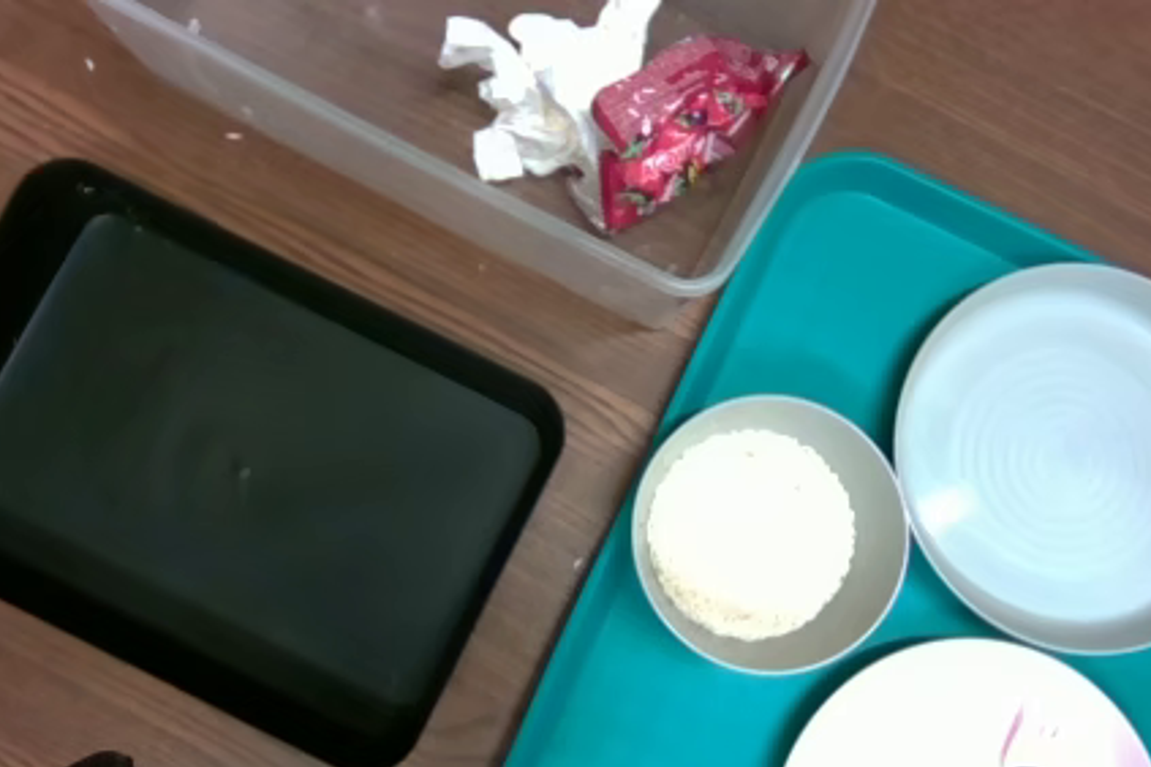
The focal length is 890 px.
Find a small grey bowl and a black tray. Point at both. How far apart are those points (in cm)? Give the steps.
Small grey bowl: pixel (774, 412), depth ≈ 39.6 cm
Black tray: pixel (194, 452), depth ≈ 41.9 cm
Gap in the image plane ≈ 27.0 cm
Depth gap = 41.9 − 39.6 = 2.3 cm
Straight-line distance = √(gap in the image plane² + depth gap²) = √(27.0² + 2.3²) = 27.1 cm
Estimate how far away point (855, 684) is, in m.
0.41
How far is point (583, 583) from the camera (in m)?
0.42
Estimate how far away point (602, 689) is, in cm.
41.7
